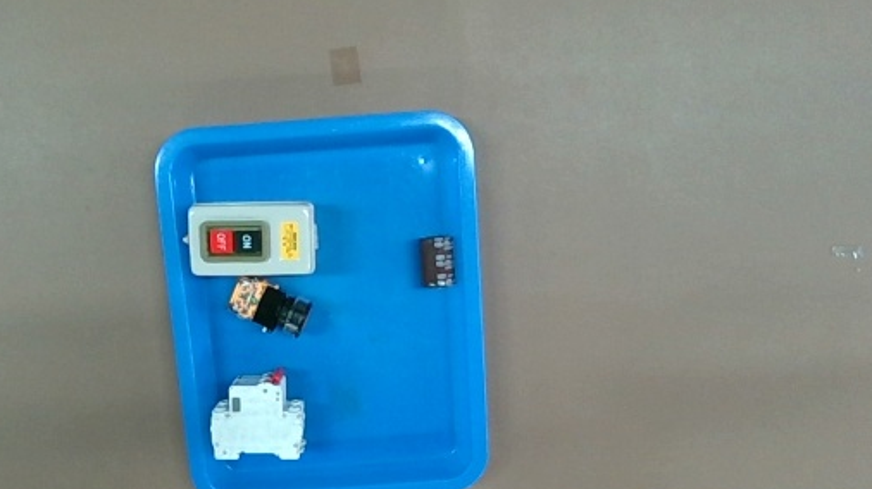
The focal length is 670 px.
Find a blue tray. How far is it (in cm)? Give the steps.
Position in the image: (457, 400)
Edges: (171, 322), (483, 299)
Span in pixels = sqrt((483 - 171)^2 + (322 - 299)^2) = 313 px
True span ≈ 26.9 cm
Depth = focal length * true span / span in pixels = 670 * 26.9 / 313 = 57.6 cm
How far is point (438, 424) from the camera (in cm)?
62.0
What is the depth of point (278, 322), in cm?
57.4
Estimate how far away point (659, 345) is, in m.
0.610
